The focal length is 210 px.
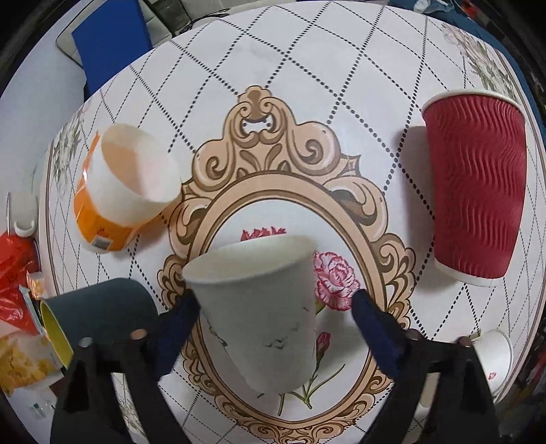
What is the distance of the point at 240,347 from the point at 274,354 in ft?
0.06

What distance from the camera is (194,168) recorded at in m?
0.15

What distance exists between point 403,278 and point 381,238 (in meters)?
0.04

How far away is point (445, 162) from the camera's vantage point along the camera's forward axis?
87mm

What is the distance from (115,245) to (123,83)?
0.22 meters

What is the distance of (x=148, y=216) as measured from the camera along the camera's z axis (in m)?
0.12

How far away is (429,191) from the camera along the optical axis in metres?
0.13

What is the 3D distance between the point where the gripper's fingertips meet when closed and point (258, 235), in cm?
3.9

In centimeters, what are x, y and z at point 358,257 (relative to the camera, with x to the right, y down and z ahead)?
(6.0, 1.8, 14.0)

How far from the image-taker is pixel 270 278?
0.08m

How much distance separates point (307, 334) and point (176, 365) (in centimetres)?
17.0

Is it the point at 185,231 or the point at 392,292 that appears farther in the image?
the point at 185,231

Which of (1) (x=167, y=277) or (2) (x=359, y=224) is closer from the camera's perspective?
(2) (x=359, y=224)

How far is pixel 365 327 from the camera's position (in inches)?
3.50

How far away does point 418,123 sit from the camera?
0.404 ft

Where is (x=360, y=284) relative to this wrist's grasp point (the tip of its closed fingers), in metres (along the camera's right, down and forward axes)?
(0.063, 0.003, 0.010)

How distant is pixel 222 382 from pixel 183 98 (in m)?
0.28

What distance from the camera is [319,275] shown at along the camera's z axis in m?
0.14

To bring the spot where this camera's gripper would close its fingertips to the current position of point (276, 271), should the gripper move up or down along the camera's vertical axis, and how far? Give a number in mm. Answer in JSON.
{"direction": "up", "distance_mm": 19}

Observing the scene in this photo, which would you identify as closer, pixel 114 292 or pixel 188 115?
pixel 114 292

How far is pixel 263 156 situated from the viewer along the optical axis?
0.14m

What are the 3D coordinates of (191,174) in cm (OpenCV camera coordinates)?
(-6.7, -4.7, 15.5)

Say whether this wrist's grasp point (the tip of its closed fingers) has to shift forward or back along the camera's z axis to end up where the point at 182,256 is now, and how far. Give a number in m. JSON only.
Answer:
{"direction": "forward", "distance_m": 0.031}

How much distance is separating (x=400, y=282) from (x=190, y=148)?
0.644 ft

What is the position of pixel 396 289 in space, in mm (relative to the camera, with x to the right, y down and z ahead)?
(93, 44, 136)
